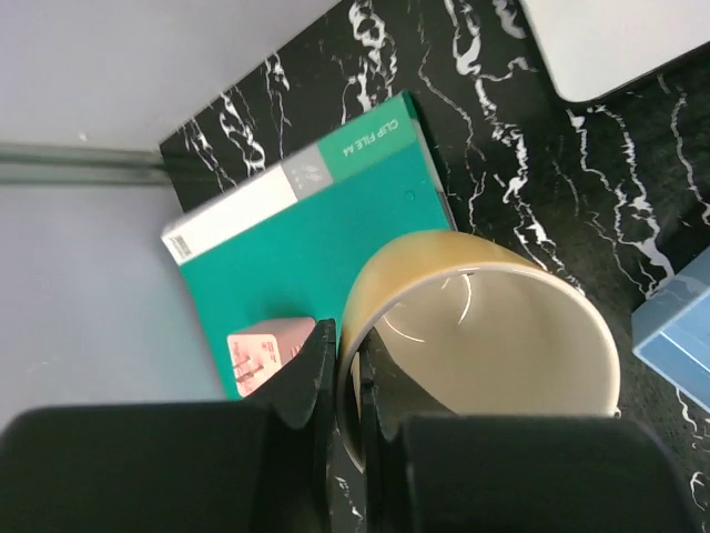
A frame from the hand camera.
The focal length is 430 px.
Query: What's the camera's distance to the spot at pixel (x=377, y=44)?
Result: about 0.349 m
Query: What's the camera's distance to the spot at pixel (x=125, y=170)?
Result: about 0.463 m
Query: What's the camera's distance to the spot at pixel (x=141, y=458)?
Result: about 0.031 m
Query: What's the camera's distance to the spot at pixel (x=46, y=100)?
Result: about 0.343 m
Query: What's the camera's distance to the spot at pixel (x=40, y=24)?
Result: about 0.275 m
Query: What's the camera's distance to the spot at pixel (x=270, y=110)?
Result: about 0.408 m
